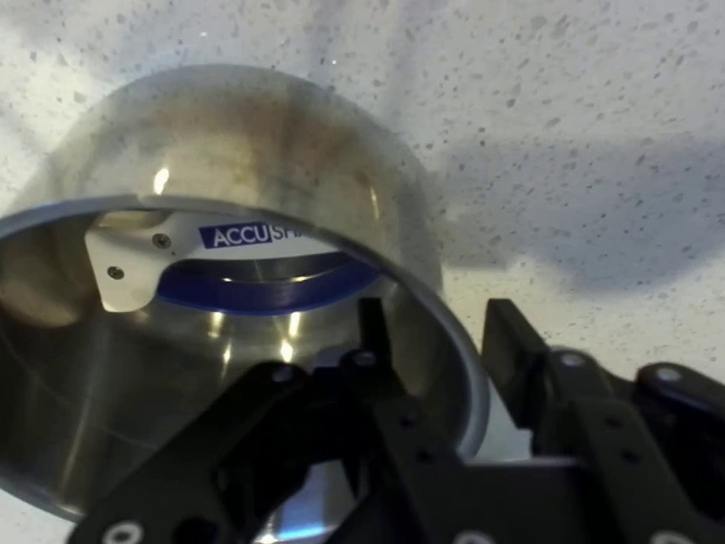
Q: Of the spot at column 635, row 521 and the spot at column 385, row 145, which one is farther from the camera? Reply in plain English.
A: Ranking the spot at column 385, row 145 and the spot at column 635, row 521 by depth, the farther comes out as the spot at column 385, row 145.
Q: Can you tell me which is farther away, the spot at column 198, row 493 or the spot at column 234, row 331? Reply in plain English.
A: Between the spot at column 234, row 331 and the spot at column 198, row 493, the one that lies farther from the camera is the spot at column 234, row 331.
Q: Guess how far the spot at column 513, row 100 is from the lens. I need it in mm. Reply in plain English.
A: The camera sees the spot at column 513, row 100 at a depth of 214 mm.
